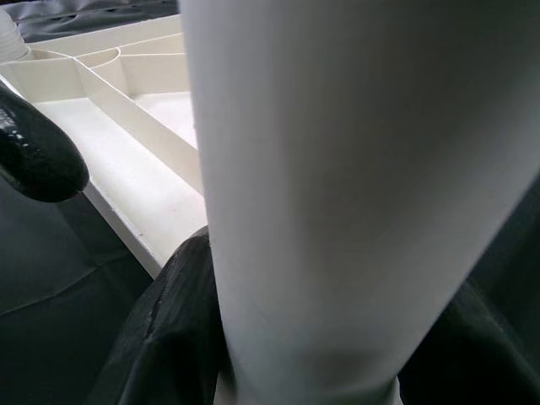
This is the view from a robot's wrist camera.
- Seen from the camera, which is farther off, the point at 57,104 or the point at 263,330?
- the point at 57,104
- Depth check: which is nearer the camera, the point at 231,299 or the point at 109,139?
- the point at 231,299
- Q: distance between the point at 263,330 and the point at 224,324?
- 1 cm
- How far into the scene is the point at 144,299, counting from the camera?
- 6 cm
